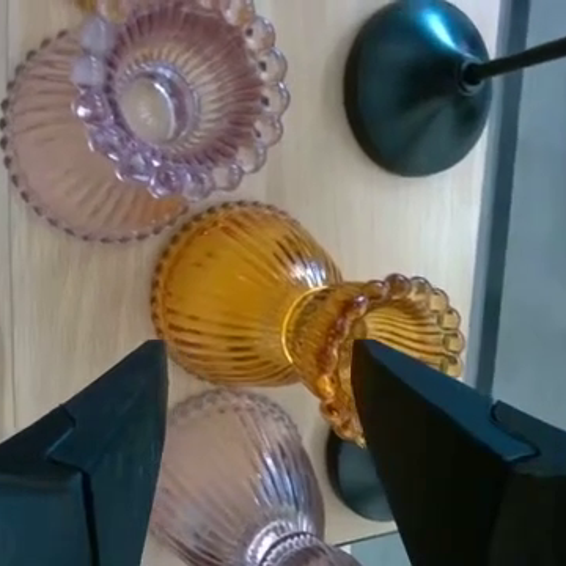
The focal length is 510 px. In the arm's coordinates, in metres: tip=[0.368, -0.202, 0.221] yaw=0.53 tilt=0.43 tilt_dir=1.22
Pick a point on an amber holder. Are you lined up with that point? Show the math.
Amber holder: at (241, 299)
Going straight down, the gripper lands at: (193, 324)
Gap right in the picture ≈ 0.010 m
Gap up in the picture ≈ 0.009 m
Picture right, in the arm's axes = (cos(yaw), sin(yaw)) = (cos(0.53), sin(0.53)) = (0.863, 0.506)
Picture up, in the arm's axes = (-sin(yaw), cos(yaw)) = (-0.506, 0.863)
Move = gap right · picture right + gap up · picture up = 0.010 · (0.863, 0.506) + 0.009 · (-0.506, 0.863) = (0.004, 0.013) m
Target = tip + move = (0.368, -0.202) + (0.004, 0.013) = (0.372, -0.189) m
Distance to move = √(0.004² + 0.013²) = 0.014 m
Lined up (within 0.02 m)? 0.014 < 0.02, so yes
